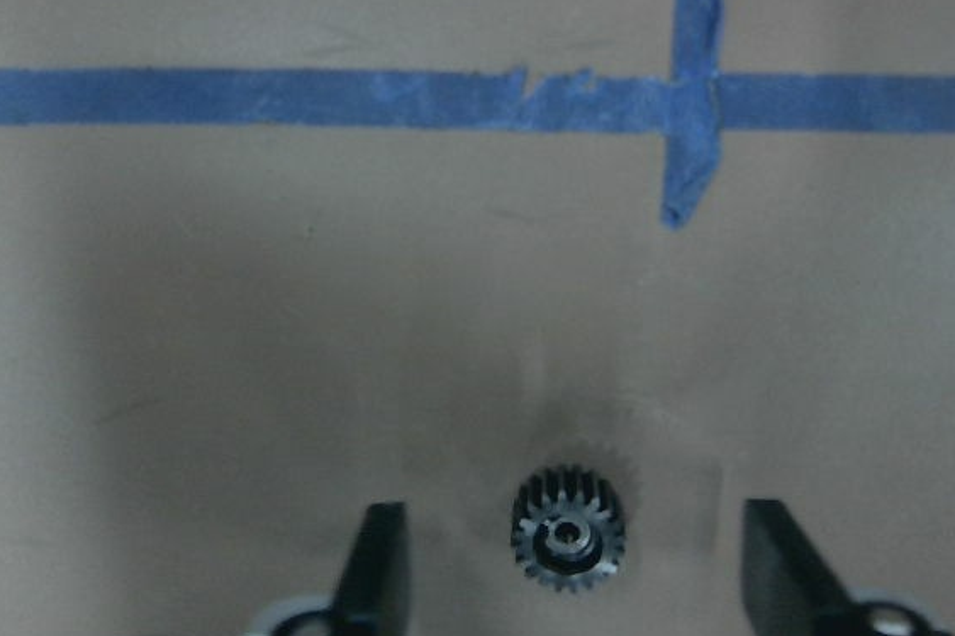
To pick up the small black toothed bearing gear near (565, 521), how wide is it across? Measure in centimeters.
Around 2.2 cm, I'd say.
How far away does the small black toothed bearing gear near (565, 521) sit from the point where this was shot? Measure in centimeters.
Close to 15.1 cm.
